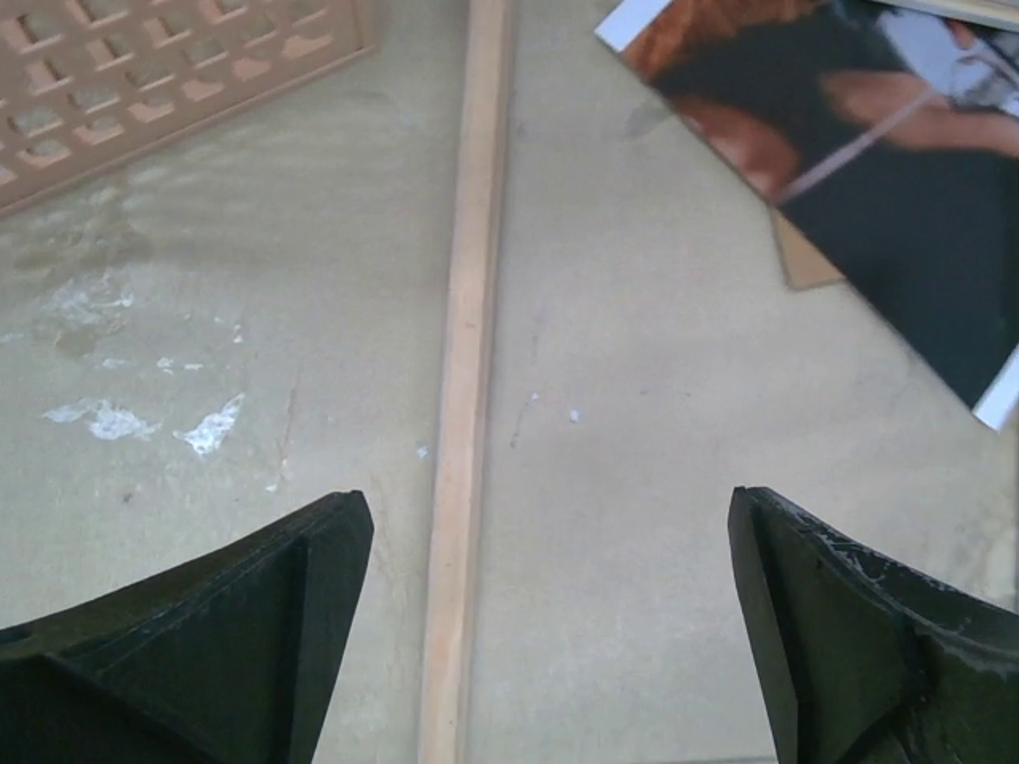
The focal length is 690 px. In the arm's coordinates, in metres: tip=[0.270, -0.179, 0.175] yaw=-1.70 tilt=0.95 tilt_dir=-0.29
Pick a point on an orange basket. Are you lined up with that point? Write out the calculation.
Orange basket: at (53, 86)
Where the gripper would land if lowered straight down: (487, 481)
Gap right in the picture ≈ -0.153 m
Gap up in the picture ≈ 0.133 m
Picture right, in the arm's axes = (cos(yaw), sin(yaw)) = (cos(-1.70), sin(-1.70)) = (-0.129, -0.992)
Picture up, in the arm's axes = (-sin(yaw), cos(yaw)) = (0.992, -0.129)
Move = gap right × picture right + gap up × picture up = -0.153 × (-0.129, -0.992) + 0.133 × (0.992, -0.129) = (0.152, 0.135) m
New position = tip + move = (0.270, -0.179) + (0.152, 0.135) = (0.422, -0.044) m
Distance to move = √(0.152² + 0.135²) = 0.203 m
Lined up (within 0.02 m)? 0.203 ≥ 0.02, so no
